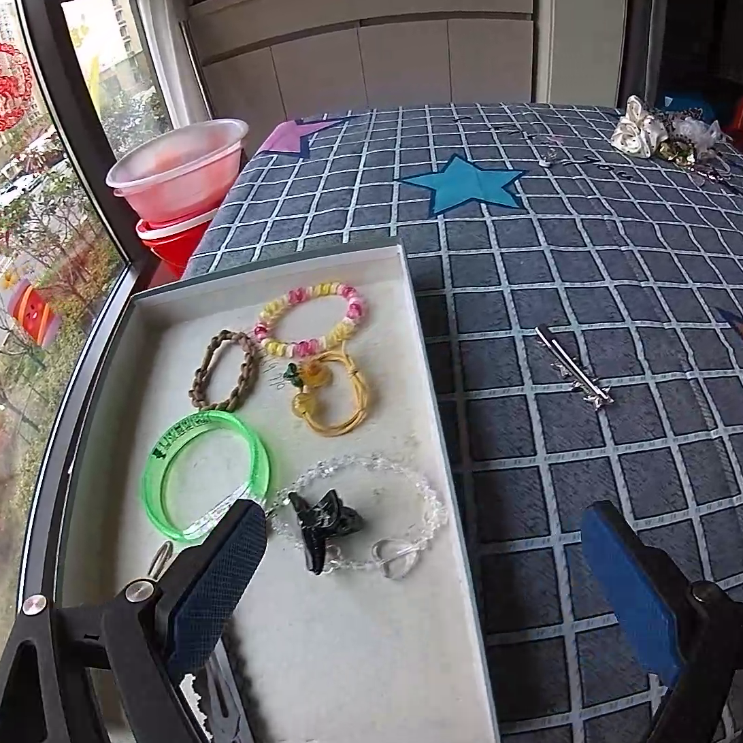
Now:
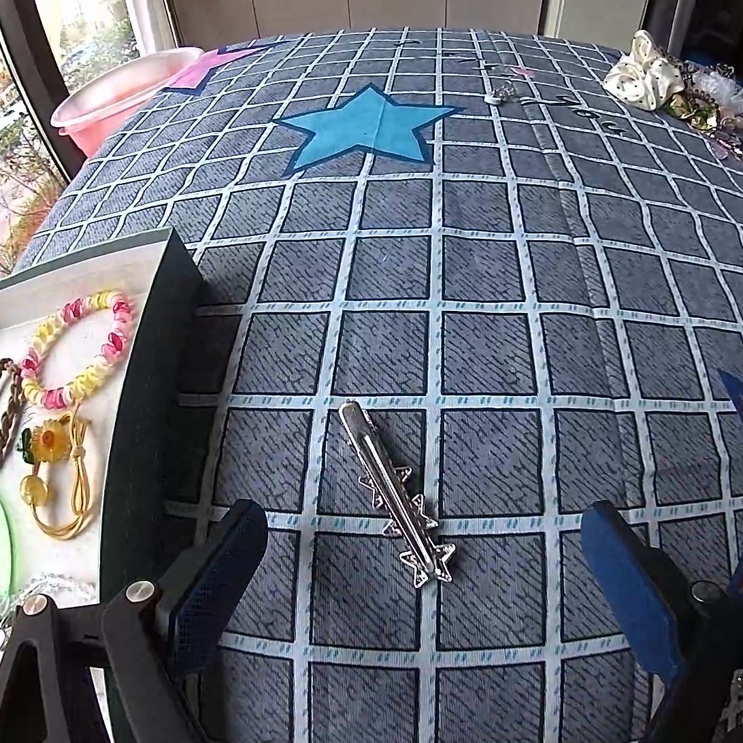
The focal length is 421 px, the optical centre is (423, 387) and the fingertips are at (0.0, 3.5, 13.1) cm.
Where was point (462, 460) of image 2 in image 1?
[598, 352]
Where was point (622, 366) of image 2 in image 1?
[663, 307]
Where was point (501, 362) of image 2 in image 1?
[602, 308]
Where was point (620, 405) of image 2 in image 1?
[667, 325]
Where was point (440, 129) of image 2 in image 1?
[520, 186]
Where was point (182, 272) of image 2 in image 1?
[407, 267]
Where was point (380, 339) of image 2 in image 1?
[537, 301]
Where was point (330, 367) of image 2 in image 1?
[514, 316]
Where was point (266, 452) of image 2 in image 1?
[493, 358]
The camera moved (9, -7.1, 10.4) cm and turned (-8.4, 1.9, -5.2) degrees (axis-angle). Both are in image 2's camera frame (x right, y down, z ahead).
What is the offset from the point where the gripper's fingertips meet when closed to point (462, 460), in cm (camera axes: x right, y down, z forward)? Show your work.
In image 1: (598, 352)
Lens distortion: small
Corrected for the turn = (598, 352) rotated by (8.4, -1.9, 5.2) degrees = (590, 305)
Disparity in y = 305 - 460 = -155 px
Pixels from centre = 305 - 387 = -82 px
Depth = (focal length * move down - pixels from centre * move ahead) / disparity = (421 * (-7.1) - (-82) * 10.4) / (-155) = (-2989.1 - (-852.8)) / (-155) = -2136.3 / (-155) = 13.8 cm
Right of the camera = (x - centre x) * depth / focal length = (462 - 423) * 13.8 / 421 = 1.3 cm
Down from the camera = (y - centre y) * depth / focal length = (460 - 387) * 13.8 / 421 = 2.4 cm
From the fingertips = (right, down, depth) - fingertips = (1.3, 2.4, 13.8) - (0.0, 3.5, 13.1) = (1.3, -1.1, 0.7) cm
Would the fingertips close on that exact spot? maybe
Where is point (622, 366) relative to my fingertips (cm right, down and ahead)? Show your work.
In image 1: (663, 307)
Lens distortion: too large to triangulate
Estimated depth ≈ 15.5 cm
Right of the camera ≈ 8.0 cm
Down from the camera ≈ -0.9 cm
From the fingertips = (right, down, depth) - fingertips = (8.0, -0.9, 15.5) - (0.0, 3.5, 13.1) = (8.0, -4.4, 2.4) cm
Would the fingertips close on that exact spot? no
